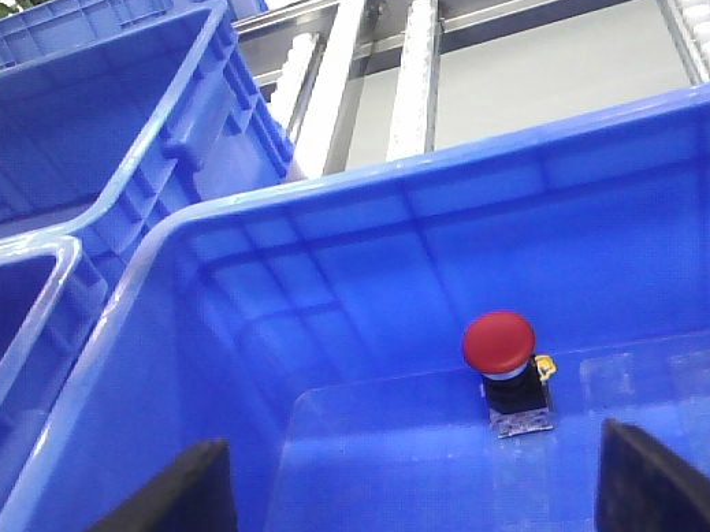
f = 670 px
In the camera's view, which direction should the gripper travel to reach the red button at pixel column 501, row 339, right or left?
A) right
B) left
A
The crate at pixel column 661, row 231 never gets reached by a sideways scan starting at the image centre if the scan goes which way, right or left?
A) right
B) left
B
